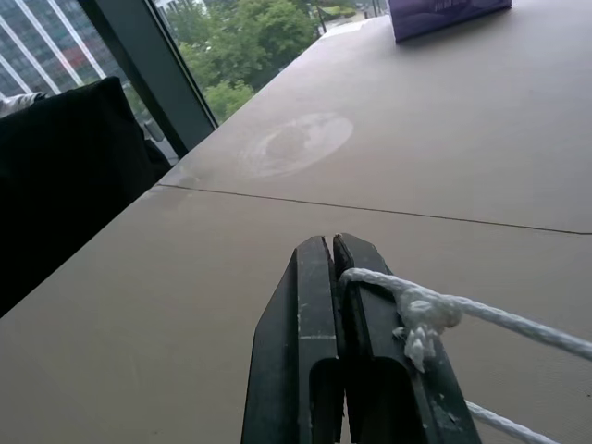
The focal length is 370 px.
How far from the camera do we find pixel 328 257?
82mm

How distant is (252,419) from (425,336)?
0.101 feet

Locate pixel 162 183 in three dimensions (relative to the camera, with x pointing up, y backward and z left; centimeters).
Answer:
(4.9, -46.9, 17.4)

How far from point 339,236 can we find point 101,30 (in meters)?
1.529

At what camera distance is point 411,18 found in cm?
47.3

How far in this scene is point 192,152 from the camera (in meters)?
0.505

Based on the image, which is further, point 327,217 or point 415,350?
point 327,217

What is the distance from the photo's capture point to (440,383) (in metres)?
0.056

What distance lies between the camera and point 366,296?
66 millimetres

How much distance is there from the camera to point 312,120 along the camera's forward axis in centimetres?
41.9

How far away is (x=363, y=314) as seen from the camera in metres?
0.063

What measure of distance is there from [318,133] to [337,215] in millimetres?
151

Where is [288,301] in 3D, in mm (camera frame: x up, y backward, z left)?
(-15, -68, 2)

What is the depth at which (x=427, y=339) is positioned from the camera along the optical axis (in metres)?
0.060

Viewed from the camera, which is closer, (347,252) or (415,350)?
(415,350)

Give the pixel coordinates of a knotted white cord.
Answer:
[435,310]

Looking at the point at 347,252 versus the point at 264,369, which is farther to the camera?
the point at 347,252

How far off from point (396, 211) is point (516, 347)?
4.77 inches
